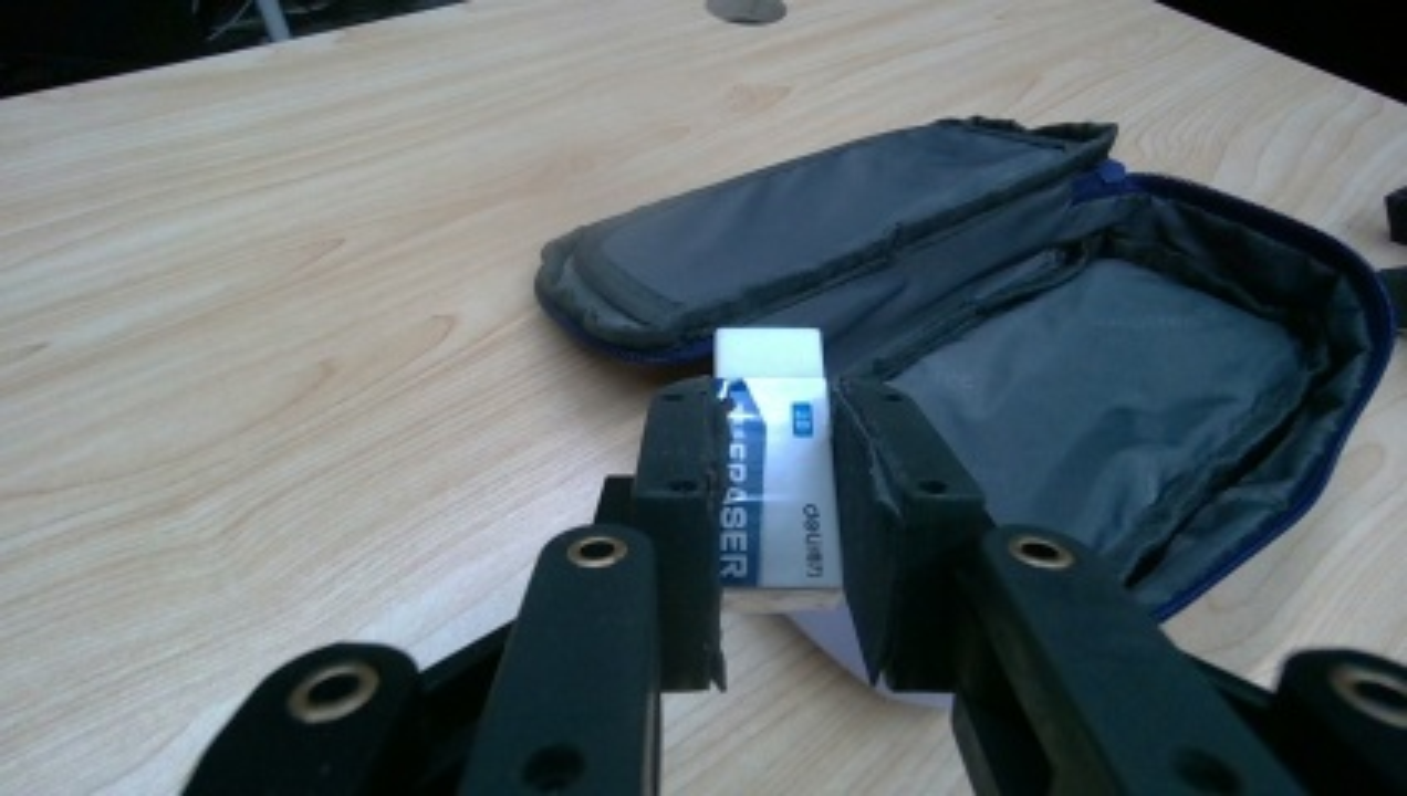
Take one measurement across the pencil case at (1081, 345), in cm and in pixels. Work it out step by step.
Physical span ≈ 20.6 cm
Edges: (735, 180), (1331, 465)
Span in pixels = √((1331 − 735)² + (465 − 180)²) = 661 px
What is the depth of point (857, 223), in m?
0.243
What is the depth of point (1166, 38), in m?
0.444
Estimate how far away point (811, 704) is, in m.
0.181
